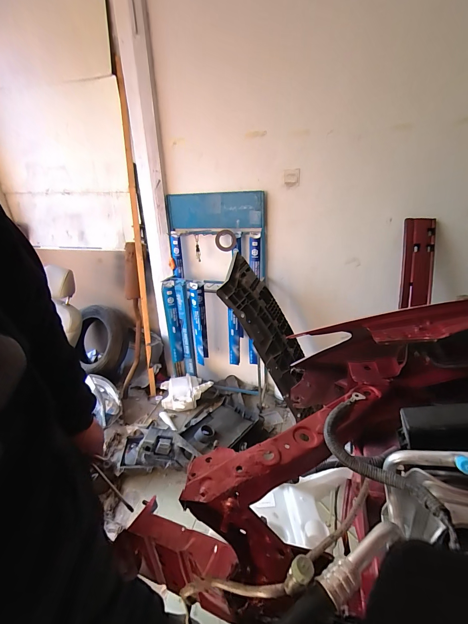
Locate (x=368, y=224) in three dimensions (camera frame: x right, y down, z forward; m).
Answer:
(0.721, -0.466, 1.547)

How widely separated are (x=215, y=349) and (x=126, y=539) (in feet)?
5.092

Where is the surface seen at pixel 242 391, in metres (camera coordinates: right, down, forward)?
(0.057, 0.546, 1.994)

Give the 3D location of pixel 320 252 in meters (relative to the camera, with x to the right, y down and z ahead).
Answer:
(0.504, -0.346, 1.682)

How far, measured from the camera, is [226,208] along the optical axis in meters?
1.609

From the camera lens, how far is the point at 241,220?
1635mm

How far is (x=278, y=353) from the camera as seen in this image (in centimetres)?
156.8

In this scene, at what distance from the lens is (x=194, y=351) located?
1.921m

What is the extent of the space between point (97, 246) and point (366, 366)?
2109 mm

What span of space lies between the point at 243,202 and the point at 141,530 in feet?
4.750

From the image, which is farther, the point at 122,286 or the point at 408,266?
the point at 122,286

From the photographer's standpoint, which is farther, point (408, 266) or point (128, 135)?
point (128, 135)

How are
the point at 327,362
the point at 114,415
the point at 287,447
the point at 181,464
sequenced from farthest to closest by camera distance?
the point at 114,415 → the point at 181,464 → the point at 327,362 → the point at 287,447

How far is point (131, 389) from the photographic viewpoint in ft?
6.920

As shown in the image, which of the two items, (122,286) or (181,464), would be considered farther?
(122,286)

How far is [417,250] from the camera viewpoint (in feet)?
4.599

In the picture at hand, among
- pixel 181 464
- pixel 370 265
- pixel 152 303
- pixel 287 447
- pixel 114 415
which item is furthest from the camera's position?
pixel 152 303

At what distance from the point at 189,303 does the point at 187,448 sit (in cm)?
79.1

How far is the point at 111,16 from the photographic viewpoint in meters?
1.385

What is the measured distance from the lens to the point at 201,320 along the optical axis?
1772 millimetres

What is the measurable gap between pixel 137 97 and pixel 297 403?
5.509 ft

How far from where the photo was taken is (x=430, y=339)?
0.420 m

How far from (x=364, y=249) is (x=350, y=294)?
255 millimetres
